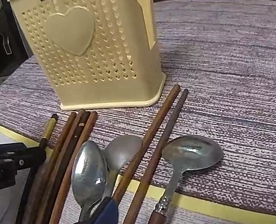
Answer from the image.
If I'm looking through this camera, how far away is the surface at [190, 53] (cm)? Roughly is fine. about 31 centimeters
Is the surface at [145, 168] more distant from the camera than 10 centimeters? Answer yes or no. yes
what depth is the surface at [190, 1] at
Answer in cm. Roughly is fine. about 54 centimeters
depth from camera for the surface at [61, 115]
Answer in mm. about 279 millimeters
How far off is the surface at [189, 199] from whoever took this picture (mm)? about 152 millimeters
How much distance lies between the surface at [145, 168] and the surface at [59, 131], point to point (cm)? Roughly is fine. about 12 centimeters
